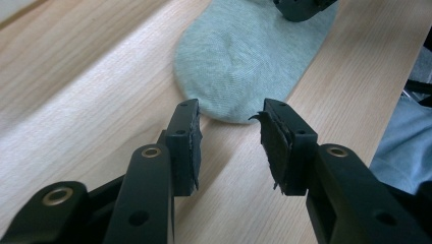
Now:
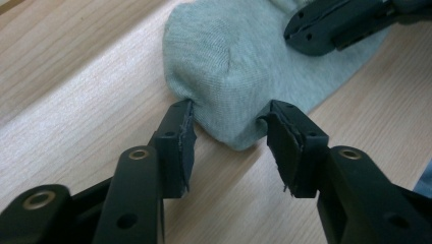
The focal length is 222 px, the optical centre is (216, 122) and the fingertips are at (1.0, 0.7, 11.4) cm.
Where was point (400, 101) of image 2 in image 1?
[360, 80]
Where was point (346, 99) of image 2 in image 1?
[319, 79]
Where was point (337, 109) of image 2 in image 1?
[312, 88]
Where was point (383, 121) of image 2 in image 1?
[349, 96]
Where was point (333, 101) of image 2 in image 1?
[309, 81]
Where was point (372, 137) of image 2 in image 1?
[342, 109]
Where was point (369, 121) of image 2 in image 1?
[338, 97]
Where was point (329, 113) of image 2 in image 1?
[306, 91]
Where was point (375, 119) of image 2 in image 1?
[342, 95]
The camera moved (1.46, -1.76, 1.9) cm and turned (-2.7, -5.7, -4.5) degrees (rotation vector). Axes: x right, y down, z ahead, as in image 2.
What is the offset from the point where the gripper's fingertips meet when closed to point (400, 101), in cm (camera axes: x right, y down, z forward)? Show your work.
Same point in image 1: (360, 80)
Lens distortion: small
Without the rotation = (360, 80) rotated by (2.7, 5.7, 4.5) degrees = (399, 79)
Disparity in y = 79 - 101 = -22 px
Pixels from centre = 79 - 122 = -43 px
Depth = (focal length * move down - pixels from centre * move ahead) / disparity = (222 * (-1.76) - (-43) * 1.9) / (-22) = (-390.72 - (-81.7)) / (-22) = -309.02 / (-22) = 14.0 cm
Right of the camera: about 11.8 cm
Down from the camera: about -1.3 cm
Offset = (right, down, depth) - fingertips = (11.8, -1.3, 14.0) - (1.0, 0.7, 11.4) = (10.8, -2.0, 2.6) cm
Between the fingers? no
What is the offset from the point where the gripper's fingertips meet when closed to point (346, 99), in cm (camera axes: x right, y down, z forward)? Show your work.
Same point in image 1: (319, 79)
Lens distortion: small
Without the rotation = (319, 79) rotated by (2.7, 5.7, 4.5) degrees = (352, 75)
Disparity in y = 75 - 99 = -24 px
Pixels from centre = 75 - 122 = -47 px
Depth = (focal length * move down - pixels from centre * move ahead) / disparity = (222 * (-1.76) - (-47) * 1.9) / (-24) = (-390.72 - (-89.3)) / (-24) = -301.42 / (-24) = 12.6 cm
Right of the camera = (x - centre x) * depth / focal length = (346 - 216) * 12.6 / 222 = 7.4 cm
Down from the camera = (y - centre y) * depth / focal length = (99 - 122) * 12.6 / 222 = -1.3 cm
Offset = (right, down, depth) - fingertips = (7.4, -1.3, 12.6) - (1.0, 0.7, 11.4) = (6.4, -2.0, 1.2) cm
Between the fingers? no
